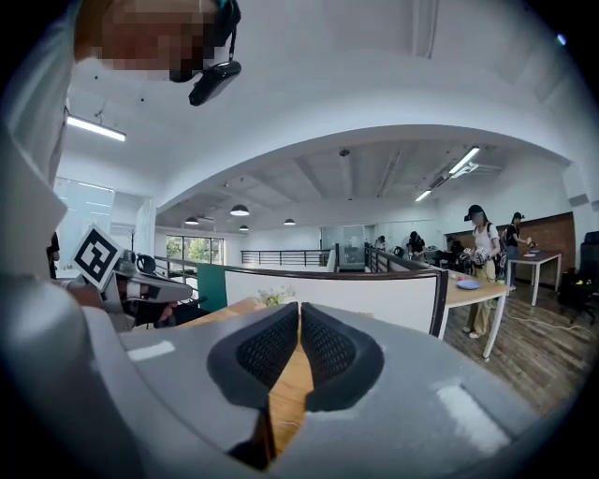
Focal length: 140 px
Checking: how far is the spot at pixel (323, 106) from the spot at pixel (430, 224)? Answer in metres. Roughly is fine. Return JSON.
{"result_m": 6.1}
dist the spot at pixel (279, 136) to the spot at pixel (360, 208)? Answer in metres. Roughly is fine. Return JSON.
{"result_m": 5.2}
Quick one: the spot at pixel (360, 208) nearer the lens than the spot at pixel (398, 188)? Return JSON.
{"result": false}
Say which is more distant from the camera: the spot at pixel (430, 224) or the spot at pixel (279, 136). Return JSON.
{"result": "spot at pixel (430, 224)"}
From the camera, how far is the spot at pixel (323, 106)? Answer in metres. Roughly is fine. Return JSON.
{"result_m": 1.1}
Determine the distance from the spot at pixel (398, 188) to the spot at pixel (327, 131). Answer in metres. Roughly is fine. Return JSON.
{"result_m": 5.2}
